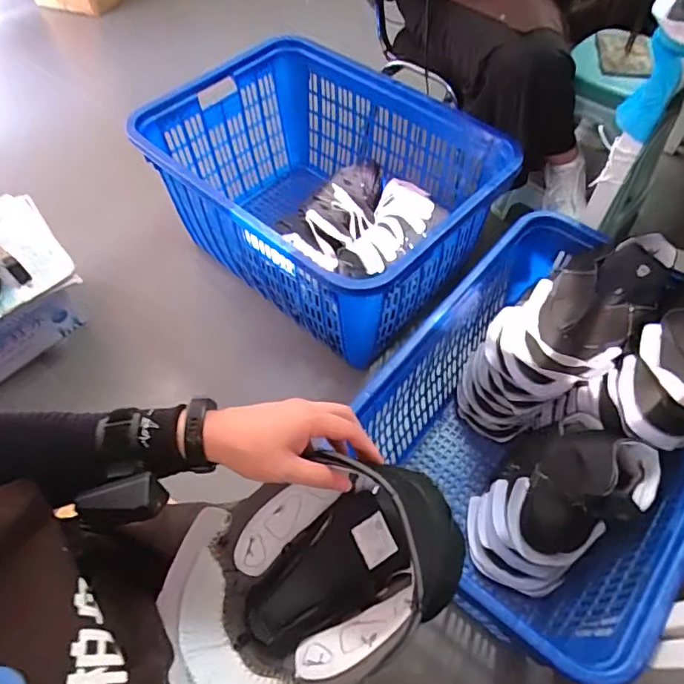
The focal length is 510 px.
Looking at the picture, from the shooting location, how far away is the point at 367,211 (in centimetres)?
144.9

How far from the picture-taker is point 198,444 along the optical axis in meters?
0.441

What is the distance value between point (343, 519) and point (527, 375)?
646 mm

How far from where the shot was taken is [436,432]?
1.213 metres

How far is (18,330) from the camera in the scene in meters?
1.240

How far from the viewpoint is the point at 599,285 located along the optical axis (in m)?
0.904

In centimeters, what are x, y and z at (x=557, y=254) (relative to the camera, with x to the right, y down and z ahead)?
(48.1, -19.6, 114.4)

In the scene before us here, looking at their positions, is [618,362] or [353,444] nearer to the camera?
[353,444]

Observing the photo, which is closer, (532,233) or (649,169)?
(532,233)

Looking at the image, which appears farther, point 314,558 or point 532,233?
point 532,233

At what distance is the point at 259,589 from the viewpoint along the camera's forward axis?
1.607 ft

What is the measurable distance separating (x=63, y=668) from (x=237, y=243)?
1022 millimetres

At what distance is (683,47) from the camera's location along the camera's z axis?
759 mm

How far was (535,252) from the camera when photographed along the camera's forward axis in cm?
116.0

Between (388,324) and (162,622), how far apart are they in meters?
0.850

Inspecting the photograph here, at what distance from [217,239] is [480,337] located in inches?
27.89

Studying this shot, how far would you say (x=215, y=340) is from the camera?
6.044ft

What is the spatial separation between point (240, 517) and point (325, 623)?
12.4cm

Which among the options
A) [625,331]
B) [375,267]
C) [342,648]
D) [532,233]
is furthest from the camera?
[375,267]

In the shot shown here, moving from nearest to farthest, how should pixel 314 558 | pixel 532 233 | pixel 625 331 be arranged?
pixel 314 558 < pixel 625 331 < pixel 532 233

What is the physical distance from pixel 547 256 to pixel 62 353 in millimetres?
1287

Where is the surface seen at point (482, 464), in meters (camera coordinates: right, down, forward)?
(0.323, 0.281, 1.179)

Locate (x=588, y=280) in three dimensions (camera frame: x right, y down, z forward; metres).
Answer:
(0.448, -0.112, 0.931)
